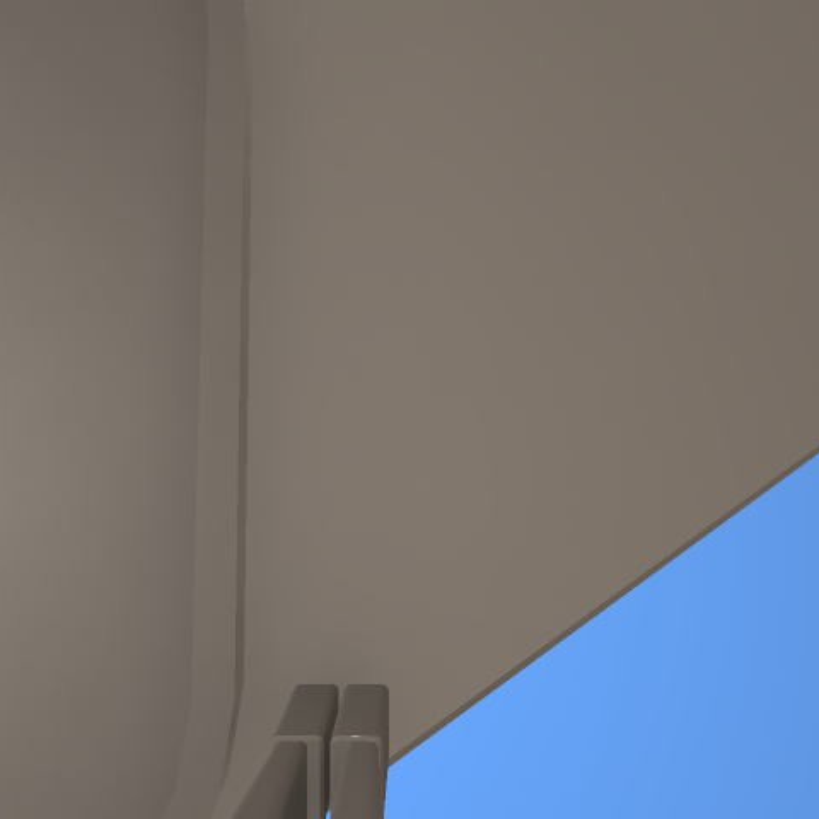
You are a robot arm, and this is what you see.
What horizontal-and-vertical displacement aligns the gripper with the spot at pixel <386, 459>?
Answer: That's 7 mm right and 45 mm up.
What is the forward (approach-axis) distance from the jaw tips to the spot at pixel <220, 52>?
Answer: 10 mm along the approach axis.
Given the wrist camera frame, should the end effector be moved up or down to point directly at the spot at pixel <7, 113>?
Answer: Shift up.
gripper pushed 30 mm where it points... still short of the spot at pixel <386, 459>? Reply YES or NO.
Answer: NO
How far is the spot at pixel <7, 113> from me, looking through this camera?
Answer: It's roughly 125 mm from the lens.
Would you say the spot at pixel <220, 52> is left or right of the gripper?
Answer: Going by the photo, left.
